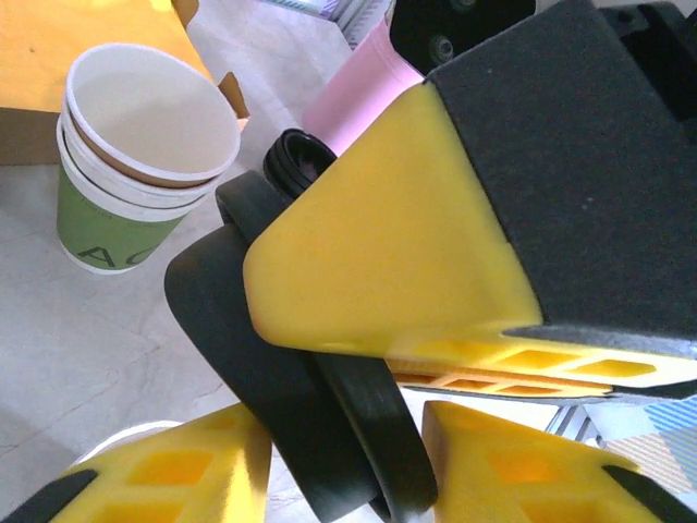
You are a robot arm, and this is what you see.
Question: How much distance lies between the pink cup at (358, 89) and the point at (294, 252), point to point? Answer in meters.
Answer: 0.453

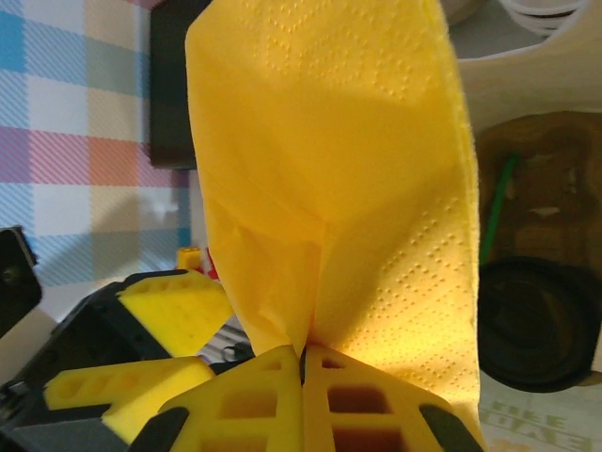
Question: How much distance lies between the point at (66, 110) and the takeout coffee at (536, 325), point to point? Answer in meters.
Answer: 0.728

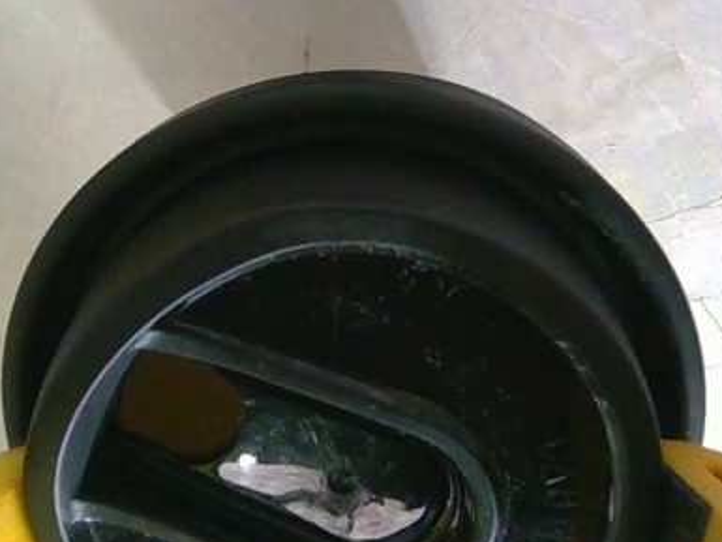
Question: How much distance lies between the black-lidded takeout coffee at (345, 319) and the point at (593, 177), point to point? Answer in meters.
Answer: 0.034

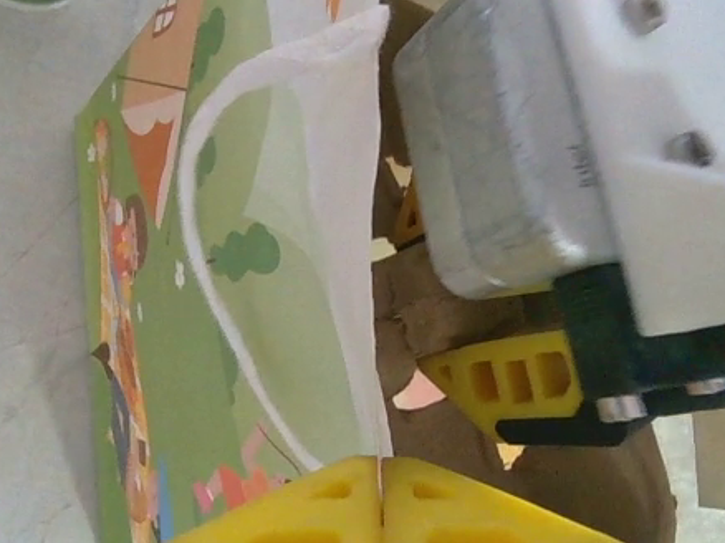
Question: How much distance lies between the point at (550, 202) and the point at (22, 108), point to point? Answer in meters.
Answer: 0.301

